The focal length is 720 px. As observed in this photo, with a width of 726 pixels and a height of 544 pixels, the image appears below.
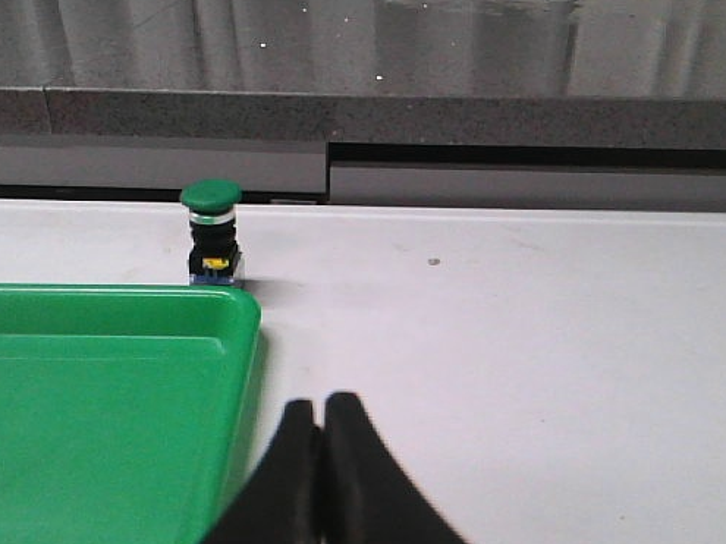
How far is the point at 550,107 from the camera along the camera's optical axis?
0.55m

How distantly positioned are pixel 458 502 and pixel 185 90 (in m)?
0.39

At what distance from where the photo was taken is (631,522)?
0.33 metres

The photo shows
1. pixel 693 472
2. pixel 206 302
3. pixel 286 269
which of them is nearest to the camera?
pixel 693 472

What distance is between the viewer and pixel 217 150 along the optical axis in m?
0.59

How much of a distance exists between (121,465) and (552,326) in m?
0.27

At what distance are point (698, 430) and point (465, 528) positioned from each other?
0.14 metres

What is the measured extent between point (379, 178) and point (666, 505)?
345 mm

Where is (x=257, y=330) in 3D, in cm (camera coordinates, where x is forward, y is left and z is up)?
(41.0, 6.1, -3.4)

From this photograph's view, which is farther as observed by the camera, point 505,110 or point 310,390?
point 505,110

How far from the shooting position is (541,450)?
0.36m

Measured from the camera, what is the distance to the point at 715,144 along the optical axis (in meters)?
0.56

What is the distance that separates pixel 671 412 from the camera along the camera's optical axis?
1.281 feet

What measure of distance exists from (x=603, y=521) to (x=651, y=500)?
2.8cm

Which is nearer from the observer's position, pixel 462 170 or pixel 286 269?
pixel 286 269

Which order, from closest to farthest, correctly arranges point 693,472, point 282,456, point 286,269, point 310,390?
point 282,456, point 693,472, point 310,390, point 286,269

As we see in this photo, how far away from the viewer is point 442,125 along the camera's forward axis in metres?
0.56

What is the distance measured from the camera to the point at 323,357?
42.5 centimetres

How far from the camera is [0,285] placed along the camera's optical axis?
0.44 meters

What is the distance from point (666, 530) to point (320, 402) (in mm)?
173

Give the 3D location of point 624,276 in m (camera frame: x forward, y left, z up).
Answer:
(0.507, -0.179, -0.003)

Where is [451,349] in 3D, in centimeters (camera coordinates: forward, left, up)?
(43.4, -5.2, -4.6)

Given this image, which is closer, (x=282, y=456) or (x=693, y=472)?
(x=282, y=456)
